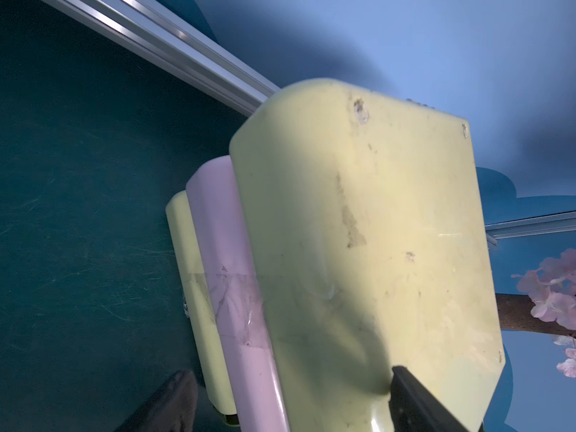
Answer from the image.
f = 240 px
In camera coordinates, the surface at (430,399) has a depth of 0.069 metres.
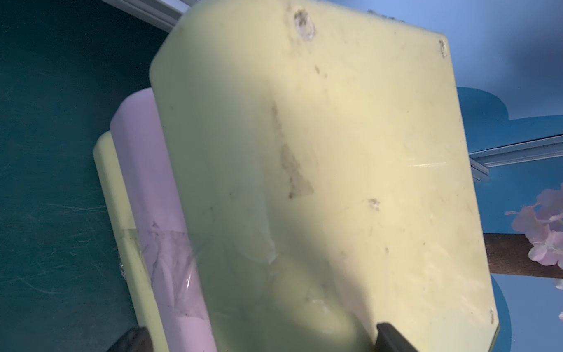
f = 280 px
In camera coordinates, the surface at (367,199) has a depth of 0.107 metres.
